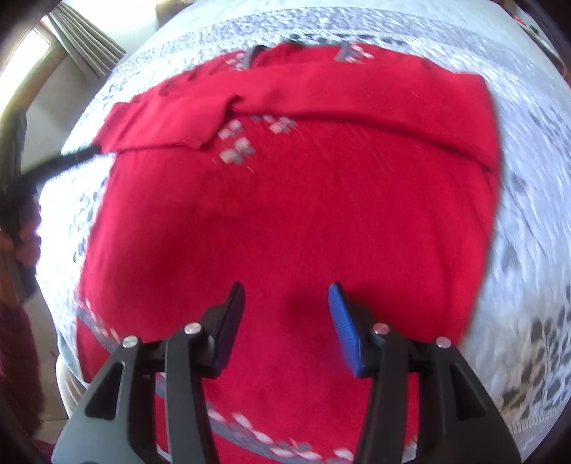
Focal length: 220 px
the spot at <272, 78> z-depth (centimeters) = 21.2
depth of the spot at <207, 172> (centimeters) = 19.5
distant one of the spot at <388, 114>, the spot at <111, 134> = spot at <111, 134>
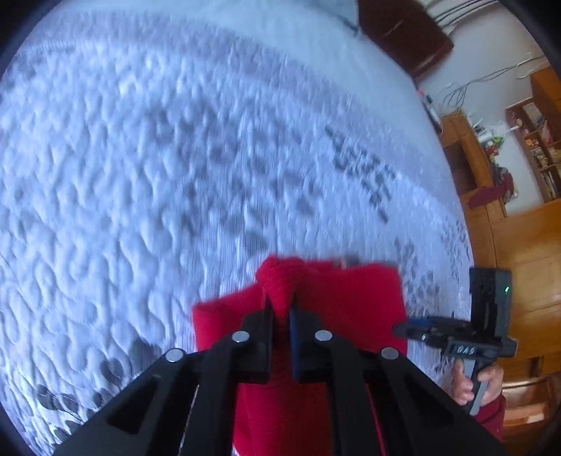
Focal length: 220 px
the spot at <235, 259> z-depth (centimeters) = 17.3
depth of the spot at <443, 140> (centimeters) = 149.7
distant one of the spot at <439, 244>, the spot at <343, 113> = spot at <439, 244>
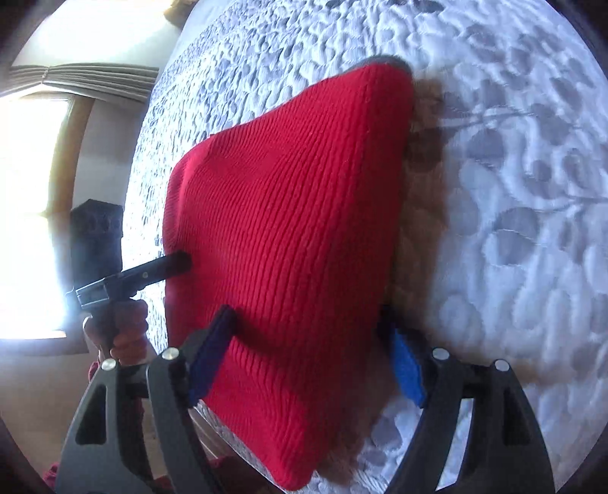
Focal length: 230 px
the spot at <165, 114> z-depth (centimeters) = 39.9
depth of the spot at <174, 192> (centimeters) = 20.7
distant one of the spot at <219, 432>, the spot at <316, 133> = spot at <219, 432>
